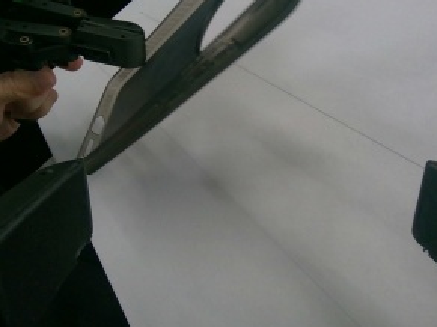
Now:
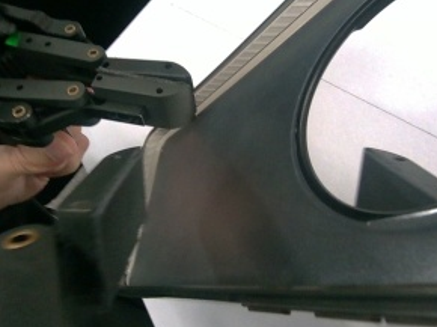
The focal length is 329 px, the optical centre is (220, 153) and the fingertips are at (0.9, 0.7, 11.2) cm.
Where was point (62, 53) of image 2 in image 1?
[55, 10]
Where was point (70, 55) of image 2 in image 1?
[60, 11]
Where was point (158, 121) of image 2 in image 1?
[120, 61]
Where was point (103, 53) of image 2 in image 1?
[84, 14]
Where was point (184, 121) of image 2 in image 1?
[137, 63]
